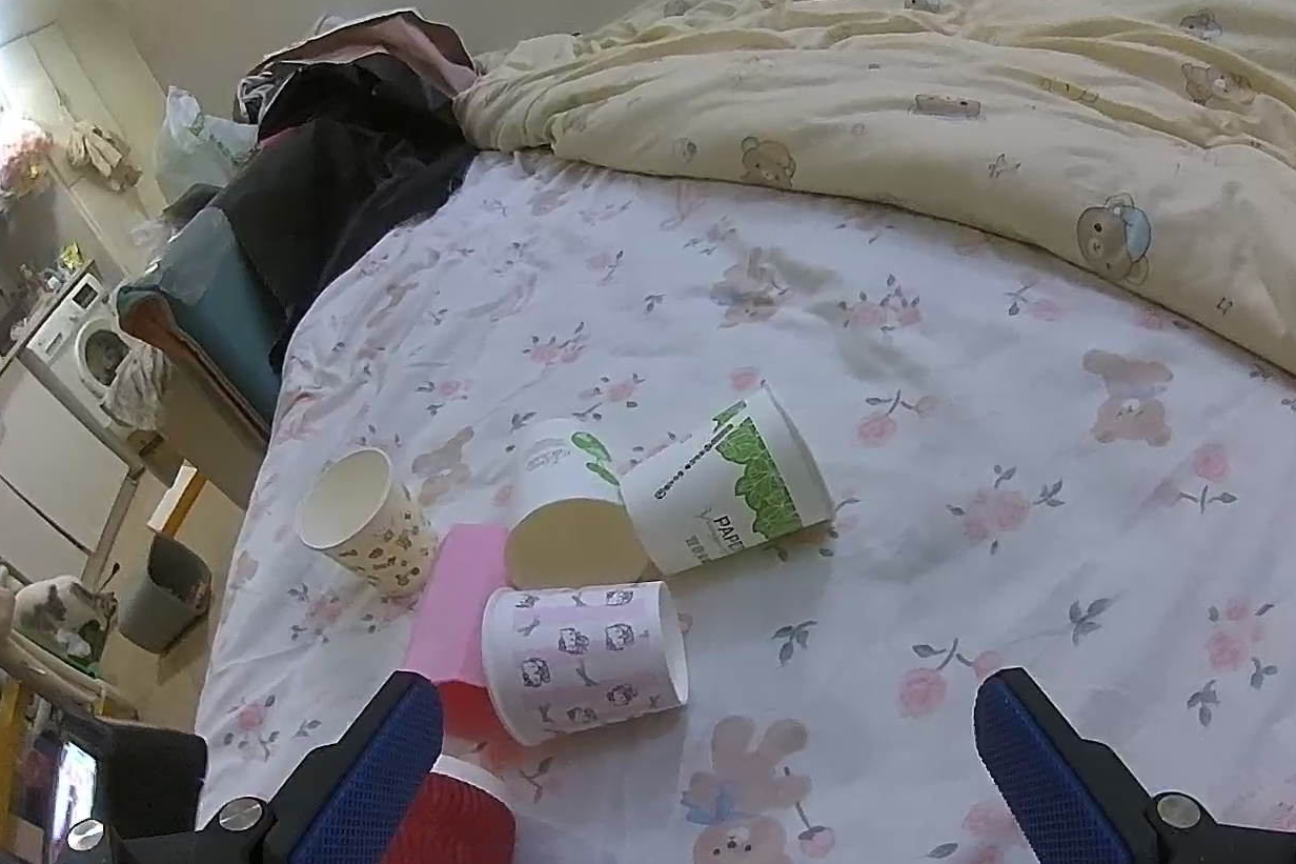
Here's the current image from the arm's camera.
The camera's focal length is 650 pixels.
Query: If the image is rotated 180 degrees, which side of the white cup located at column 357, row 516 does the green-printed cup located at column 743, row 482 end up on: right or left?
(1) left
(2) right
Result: 1
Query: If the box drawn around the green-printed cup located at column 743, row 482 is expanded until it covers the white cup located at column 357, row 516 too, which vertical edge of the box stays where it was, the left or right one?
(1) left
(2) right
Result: 2
